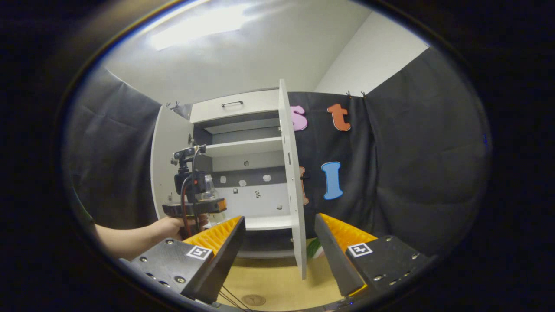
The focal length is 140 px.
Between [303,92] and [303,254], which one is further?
[303,92]

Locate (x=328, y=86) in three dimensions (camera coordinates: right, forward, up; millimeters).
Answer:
(898, 2044, 1468)

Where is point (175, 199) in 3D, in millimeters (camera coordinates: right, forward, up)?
(-411, 423, -184)

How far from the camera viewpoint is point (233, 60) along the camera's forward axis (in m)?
1.585

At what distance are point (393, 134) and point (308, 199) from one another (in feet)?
2.984

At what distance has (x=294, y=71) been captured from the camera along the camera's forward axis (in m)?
2.102

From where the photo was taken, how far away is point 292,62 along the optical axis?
1.842 meters

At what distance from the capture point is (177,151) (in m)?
0.494

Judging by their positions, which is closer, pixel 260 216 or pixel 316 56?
pixel 260 216

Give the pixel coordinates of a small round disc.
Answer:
(253,300)

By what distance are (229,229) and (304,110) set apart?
110.9cm

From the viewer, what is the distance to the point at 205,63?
1.475 m

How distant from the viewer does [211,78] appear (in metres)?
1.872

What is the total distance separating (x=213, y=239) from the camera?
0.089 m

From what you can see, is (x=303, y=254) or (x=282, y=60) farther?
(x=282, y=60)

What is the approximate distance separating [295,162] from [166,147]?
490mm

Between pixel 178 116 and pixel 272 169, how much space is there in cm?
64.7

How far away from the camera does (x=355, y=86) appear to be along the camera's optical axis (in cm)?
131.2
